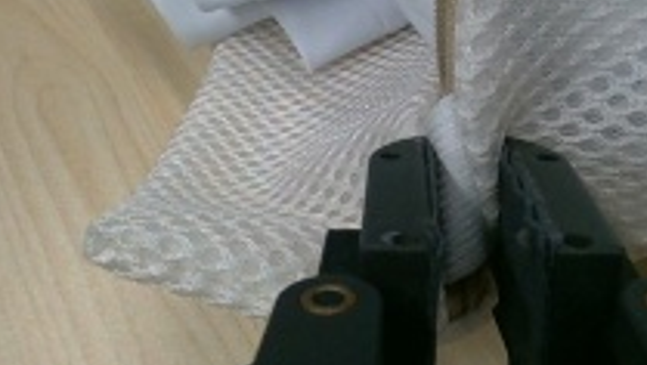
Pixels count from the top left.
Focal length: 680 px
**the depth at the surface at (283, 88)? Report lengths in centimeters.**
Close to 16.9 cm.

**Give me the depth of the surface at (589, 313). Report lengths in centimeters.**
6.9 cm from the camera.

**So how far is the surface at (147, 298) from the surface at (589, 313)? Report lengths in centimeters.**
Approximately 11.3 cm.

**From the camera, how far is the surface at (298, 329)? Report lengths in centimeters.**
About 6.5 cm.

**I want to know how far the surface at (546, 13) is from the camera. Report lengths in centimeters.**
Somewhere near 8.5 cm.

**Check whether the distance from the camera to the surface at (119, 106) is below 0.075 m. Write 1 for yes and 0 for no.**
0

